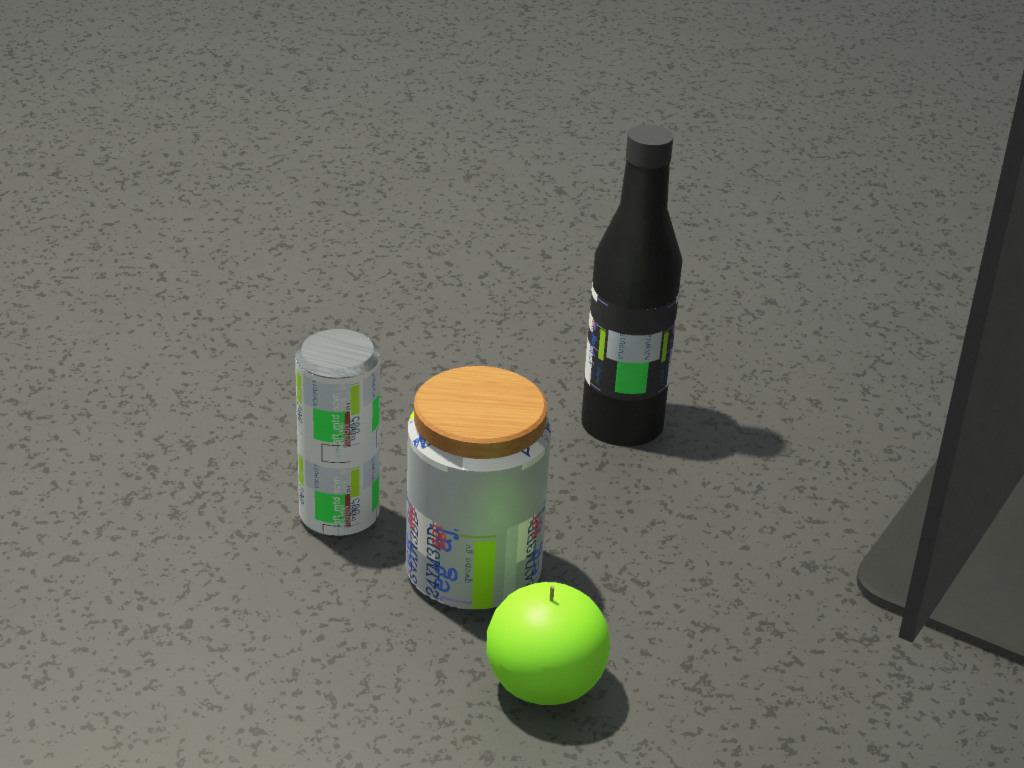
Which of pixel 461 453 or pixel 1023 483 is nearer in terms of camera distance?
pixel 461 453

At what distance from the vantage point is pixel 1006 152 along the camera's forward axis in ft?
2.62

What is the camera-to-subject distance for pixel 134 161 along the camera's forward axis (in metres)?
1.62

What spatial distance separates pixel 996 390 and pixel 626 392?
0.39 meters

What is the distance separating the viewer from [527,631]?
1.05 meters

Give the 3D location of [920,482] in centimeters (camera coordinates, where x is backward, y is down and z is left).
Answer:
(-126.7, 6.8, -28.3)

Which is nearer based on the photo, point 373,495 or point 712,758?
point 712,758

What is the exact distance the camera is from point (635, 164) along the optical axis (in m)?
1.19

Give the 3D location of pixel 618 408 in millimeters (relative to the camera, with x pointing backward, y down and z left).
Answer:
(-1283, 17, -75)

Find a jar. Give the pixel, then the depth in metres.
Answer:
(476, 486), 1.087 metres

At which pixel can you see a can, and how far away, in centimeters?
(338,431), 114.9 centimeters

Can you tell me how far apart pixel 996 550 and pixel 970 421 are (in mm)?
342

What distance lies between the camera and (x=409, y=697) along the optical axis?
108.3cm

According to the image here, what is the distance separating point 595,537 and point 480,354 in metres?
0.23

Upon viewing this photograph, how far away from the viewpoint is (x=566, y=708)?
1081 mm

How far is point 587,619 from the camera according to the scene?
105.6 cm

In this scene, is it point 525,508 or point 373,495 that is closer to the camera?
point 525,508

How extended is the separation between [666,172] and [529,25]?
0.75 metres

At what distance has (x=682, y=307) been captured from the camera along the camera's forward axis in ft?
4.79
